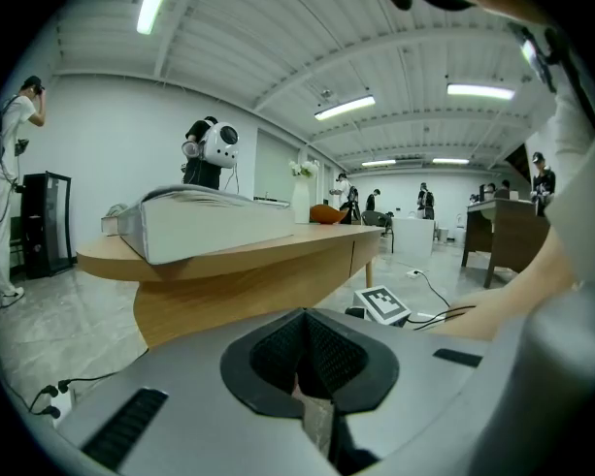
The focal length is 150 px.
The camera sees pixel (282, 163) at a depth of 3.48 m.
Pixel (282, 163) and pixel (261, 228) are 3.85 m apart.
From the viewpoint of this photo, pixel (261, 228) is 0.15 m away.
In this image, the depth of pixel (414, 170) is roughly 4.06 m.
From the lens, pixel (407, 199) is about 4.57 m away.
